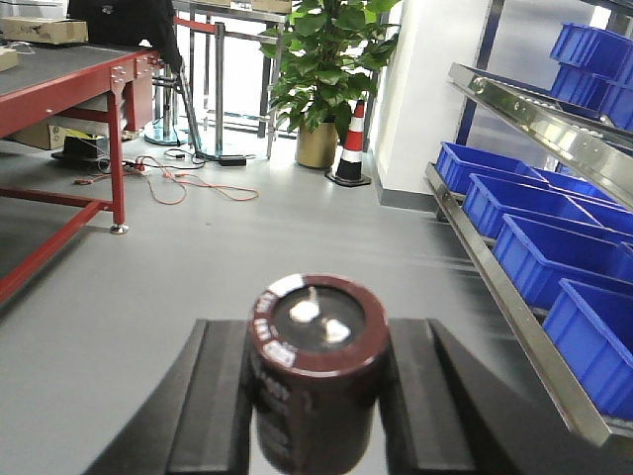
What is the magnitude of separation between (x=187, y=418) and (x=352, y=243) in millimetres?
2283

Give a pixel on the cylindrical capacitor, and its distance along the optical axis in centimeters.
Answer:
[317,361], 9.3 centimeters

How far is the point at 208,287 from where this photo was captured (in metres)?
1.919

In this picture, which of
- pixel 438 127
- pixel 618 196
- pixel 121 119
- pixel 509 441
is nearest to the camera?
pixel 509 441

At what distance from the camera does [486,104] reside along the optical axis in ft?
6.296

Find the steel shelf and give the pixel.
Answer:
(495, 273)

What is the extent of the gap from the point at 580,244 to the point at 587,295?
43.0 centimetres

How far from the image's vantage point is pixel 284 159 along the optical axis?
3.228 metres

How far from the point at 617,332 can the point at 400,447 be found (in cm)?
159.9

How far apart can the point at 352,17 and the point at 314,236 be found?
1.243m

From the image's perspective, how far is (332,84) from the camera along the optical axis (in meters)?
2.785

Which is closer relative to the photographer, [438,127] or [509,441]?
[509,441]

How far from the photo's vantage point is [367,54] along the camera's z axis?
288.7 cm

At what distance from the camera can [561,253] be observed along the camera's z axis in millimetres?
1747

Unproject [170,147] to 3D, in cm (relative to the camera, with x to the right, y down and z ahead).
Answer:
(-94.3, -47.5, 316.2)

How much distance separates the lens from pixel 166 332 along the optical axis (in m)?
1.673

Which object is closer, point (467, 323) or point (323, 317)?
point (323, 317)

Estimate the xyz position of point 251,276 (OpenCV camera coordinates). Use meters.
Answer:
(-0.269, 0.229, 2.020)

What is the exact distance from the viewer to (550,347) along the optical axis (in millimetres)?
1329
